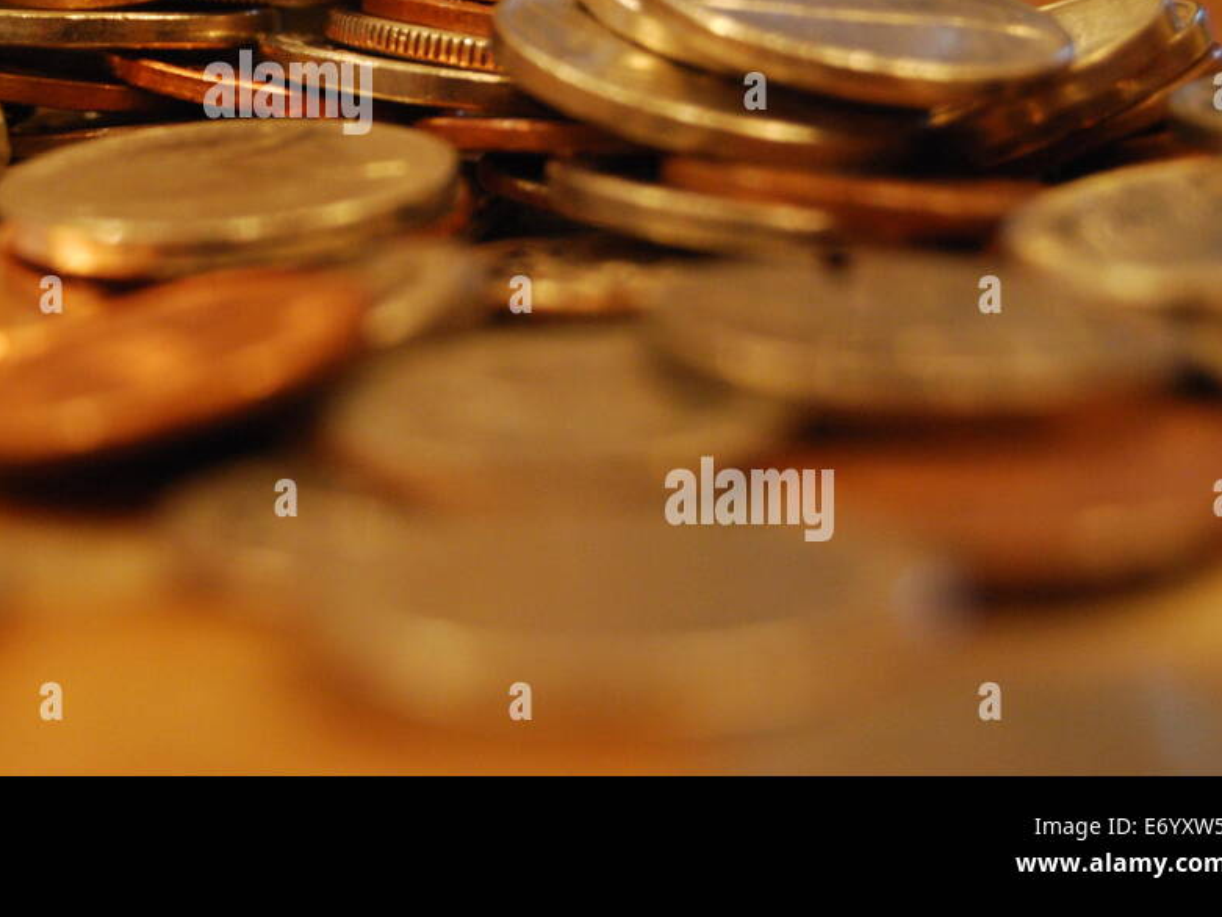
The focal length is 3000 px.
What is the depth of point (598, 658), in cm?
10.5
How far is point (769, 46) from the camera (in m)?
0.14
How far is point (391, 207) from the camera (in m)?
0.14
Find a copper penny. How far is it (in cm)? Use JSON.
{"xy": [1053, 498], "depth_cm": 11.6}
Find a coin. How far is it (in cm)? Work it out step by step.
Location: (618, 618)
Endpoints: (307, 618), (930, 625)
Apparent span = sqrt((930 - 307)^2 + (625 - 618)^2) = 623 px
Real span: about 2.2 cm
Distance = focal length * real span / apparent span = 3000 * 2.2 / 623 = 10.6 cm
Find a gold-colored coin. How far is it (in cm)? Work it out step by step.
Location: (906, 335)
Endpoints: (651, 315), (1175, 356)
Apparent span = sqrt((1175 - 651)^2 + (356 - 315)^2) = 526 px
Real span: about 2.1 cm
Distance = focal length * real span / apparent span = 3000 * 2.1 / 526 = 12.0 cm
